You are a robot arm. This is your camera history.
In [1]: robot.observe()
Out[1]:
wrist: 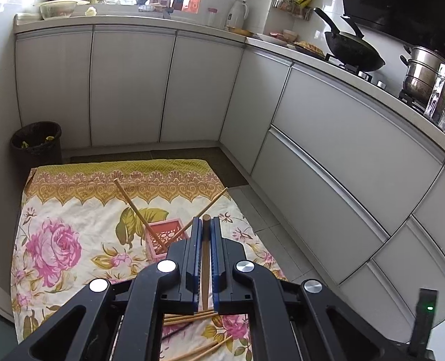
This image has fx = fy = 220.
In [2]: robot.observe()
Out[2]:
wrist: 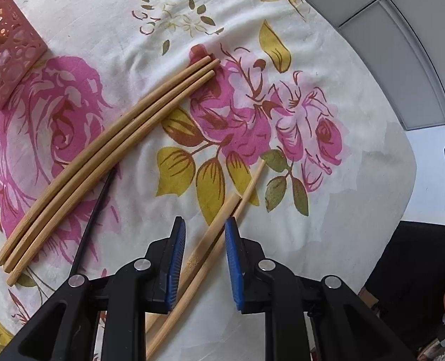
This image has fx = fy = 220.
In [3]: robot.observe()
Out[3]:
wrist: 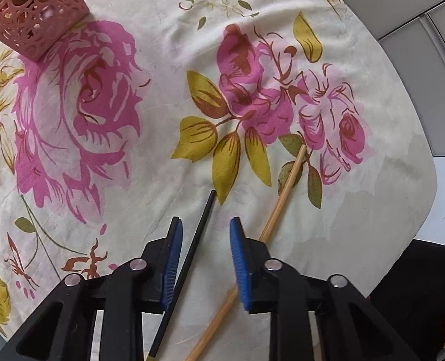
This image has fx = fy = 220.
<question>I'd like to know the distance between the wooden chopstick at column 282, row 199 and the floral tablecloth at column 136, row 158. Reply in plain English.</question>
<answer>distance from the wooden chopstick at column 282, row 199 to the floral tablecloth at column 136, row 158 is roughly 0.102 metres</answer>
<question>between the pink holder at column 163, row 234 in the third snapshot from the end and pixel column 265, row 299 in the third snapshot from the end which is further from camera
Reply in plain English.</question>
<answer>In terms of distance to the camera, between the pink holder at column 163, row 234 in the third snapshot from the end and pixel column 265, row 299 in the third snapshot from the end the larger belongs to the pink holder at column 163, row 234 in the third snapshot from the end.</answer>
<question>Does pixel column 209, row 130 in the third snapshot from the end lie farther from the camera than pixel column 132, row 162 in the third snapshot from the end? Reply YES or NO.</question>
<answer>YES</answer>
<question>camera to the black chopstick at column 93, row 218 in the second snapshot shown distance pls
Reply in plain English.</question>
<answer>The estimated depth of the black chopstick at column 93, row 218 in the second snapshot shown from the camera is 0.133 metres.</answer>
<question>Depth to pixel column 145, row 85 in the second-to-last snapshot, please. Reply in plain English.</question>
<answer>The distance between the lens and pixel column 145, row 85 in the second-to-last snapshot is 0.146 metres.</answer>
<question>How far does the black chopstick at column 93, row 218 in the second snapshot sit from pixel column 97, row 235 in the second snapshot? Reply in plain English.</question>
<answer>The vector from pixel column 97, row 235 in the second snapshot to the black chopstick at column 93, row 218 in the second snapshot has a length of 0.013 metres.</answer>
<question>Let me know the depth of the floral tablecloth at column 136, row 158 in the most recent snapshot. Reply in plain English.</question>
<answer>The floral tablecloth at column 136, row 158 in the most recent snapshot is at a depth of 0.134 metres.</answer>
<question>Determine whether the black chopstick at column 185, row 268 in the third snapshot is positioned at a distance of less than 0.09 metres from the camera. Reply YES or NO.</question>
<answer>NO</answer>
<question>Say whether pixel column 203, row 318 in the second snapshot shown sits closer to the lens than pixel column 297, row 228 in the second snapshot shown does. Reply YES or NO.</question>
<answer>YES</answer>
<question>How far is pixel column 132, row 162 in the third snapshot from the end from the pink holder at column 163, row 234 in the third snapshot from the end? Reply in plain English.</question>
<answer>The pink holder at column 163, row 234 in the third snapshot from the end lies at a distance from pixel column 132, row 162 in the third snapshot from the end of about 0.338 metres.</answer>
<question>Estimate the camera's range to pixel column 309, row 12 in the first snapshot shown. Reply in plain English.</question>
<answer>Pixel column 309, row 12 in the first snapshot shown appears at a camera distance of 1.144 metres.</answer>
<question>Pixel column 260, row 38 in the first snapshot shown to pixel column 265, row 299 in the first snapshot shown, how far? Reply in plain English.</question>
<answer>The estimated distance from pixel column 265, row 299 in the first snapshot shown to pixel column 260, row 38 in the first snapshot shown is 1.484 metres.</answer>
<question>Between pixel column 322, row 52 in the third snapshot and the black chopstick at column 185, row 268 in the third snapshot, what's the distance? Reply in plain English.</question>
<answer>The vector from pixel column 322, row 52 in the third snapshot to the black chopstick at column 185, row 268 in the third snapshot has a length of 0.201 metres.</answer>
